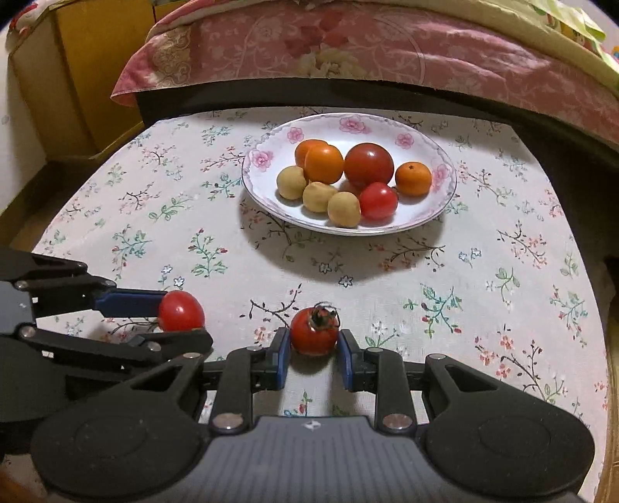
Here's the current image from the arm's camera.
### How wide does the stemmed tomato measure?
0.025 m.

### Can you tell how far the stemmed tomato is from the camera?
0.141 m.

